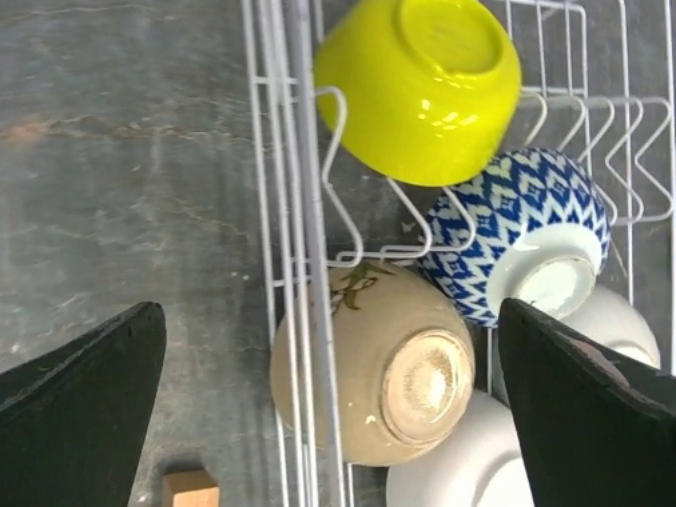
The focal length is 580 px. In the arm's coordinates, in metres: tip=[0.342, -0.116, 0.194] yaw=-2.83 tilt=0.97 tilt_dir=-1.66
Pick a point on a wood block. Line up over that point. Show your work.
Wood block: at (191, 491)
Going straight down, the gripper lands at: (162, 273)
Offset right in the image ≈ 0.009 m
Offset up in the image ≈ -0.113 m
Image right, in the arm's axes = (cos(yaw), sin(yaw)) = (cos(-2.83), sin(-2.83)) = (-0.952, -0.307)
Image up, in the arm's axes = (-sin(yaw), cos(yaw)) = (0.307, -0.952)
Move = offset right × image right + offset up × image up = 0.009 × (-0.952, -0.307) + (-0.113) × (0.307, -0.952) = (-0.043, 0.105) m
Goal = tip + move = (0.342, -0.116) + (-0.043, 0.105) = (0.299, -0.011) m
Length of the move = √((-0.043)² + 0.105²) = 0.113 m
Lined up before moving (within 0.02 m)? 0.113 ≥ 0.02, so no
